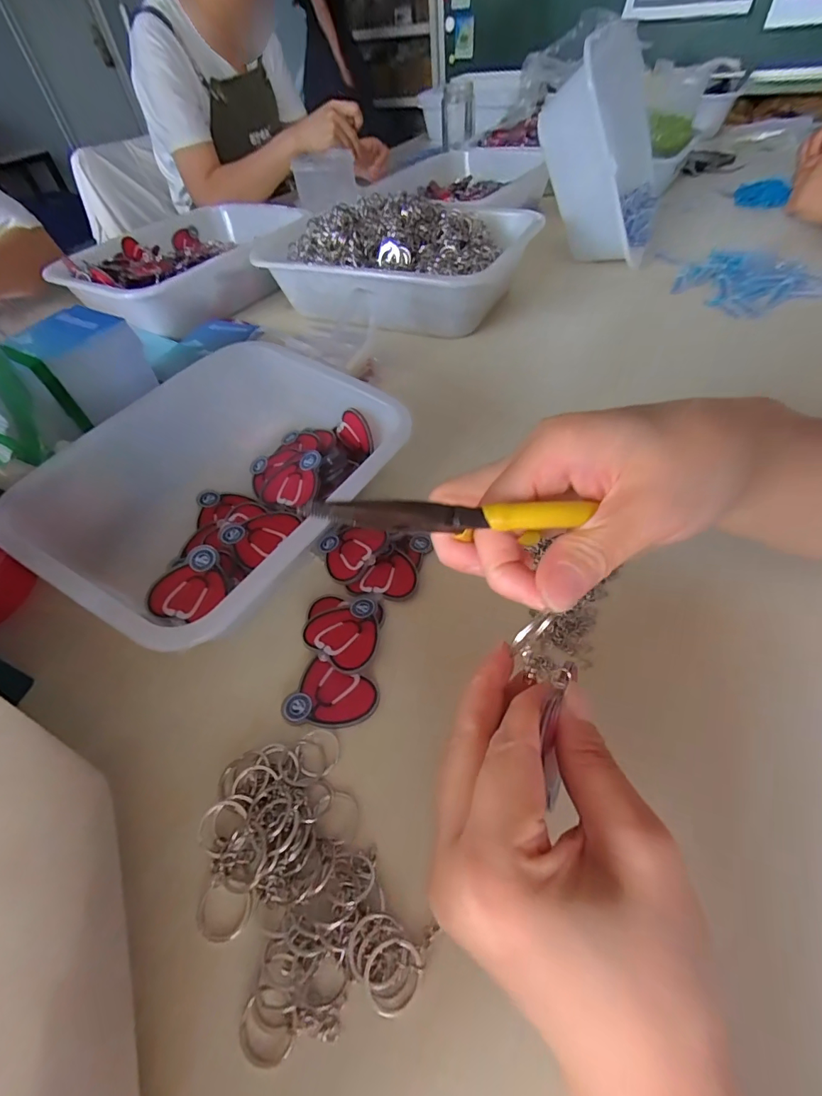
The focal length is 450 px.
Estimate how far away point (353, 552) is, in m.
0.33
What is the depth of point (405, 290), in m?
0.54
